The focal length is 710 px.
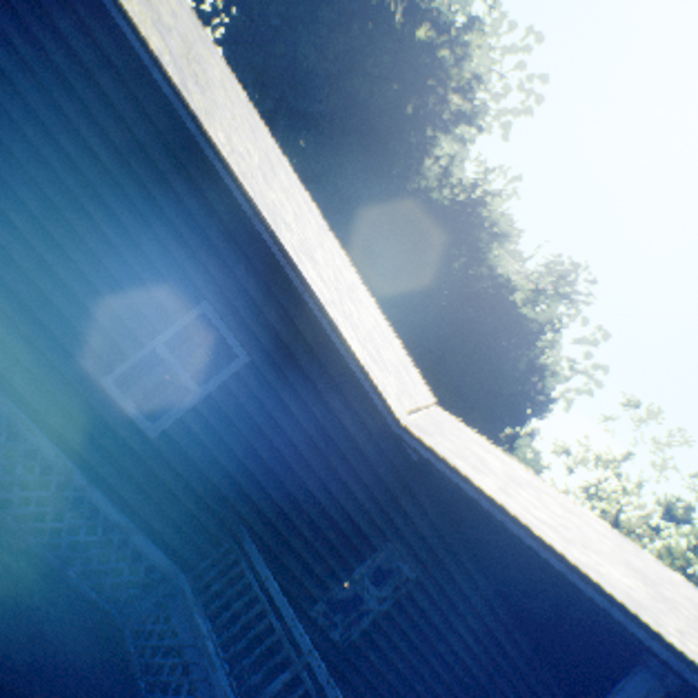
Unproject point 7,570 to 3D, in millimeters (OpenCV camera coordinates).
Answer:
(-3763, 2392, 7720)

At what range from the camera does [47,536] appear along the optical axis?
8.79 metres

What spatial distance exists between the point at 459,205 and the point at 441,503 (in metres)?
33.7

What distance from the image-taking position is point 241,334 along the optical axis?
897cm

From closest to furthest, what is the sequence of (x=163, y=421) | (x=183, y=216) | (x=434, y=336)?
(x=183, y=216) < (x=163, y=421) < (x=434, y=336)

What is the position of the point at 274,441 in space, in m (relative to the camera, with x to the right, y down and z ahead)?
(-1.05, 1.21, 9.73)

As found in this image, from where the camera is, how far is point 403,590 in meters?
11.8

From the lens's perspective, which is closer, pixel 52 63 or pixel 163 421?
pixel 52 63

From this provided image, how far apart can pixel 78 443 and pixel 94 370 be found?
948mm

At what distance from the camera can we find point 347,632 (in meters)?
11.6

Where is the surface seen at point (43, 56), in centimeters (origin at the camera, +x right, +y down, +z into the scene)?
(-317, -303, 687)

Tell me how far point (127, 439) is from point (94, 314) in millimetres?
1680

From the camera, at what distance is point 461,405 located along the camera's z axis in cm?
4373

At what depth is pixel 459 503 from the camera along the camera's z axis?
960cm

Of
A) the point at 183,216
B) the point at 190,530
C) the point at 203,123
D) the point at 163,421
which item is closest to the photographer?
the point at 203,123

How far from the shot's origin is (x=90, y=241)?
772 centimetres

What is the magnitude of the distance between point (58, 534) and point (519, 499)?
244 inches

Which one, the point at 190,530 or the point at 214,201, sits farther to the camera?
the point at 190,530

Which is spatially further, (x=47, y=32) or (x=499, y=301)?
(x=499, y=301)

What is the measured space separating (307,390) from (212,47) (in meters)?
6.49

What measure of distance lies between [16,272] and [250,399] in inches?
131

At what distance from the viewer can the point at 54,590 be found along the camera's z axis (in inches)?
334

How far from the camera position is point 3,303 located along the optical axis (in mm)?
7519
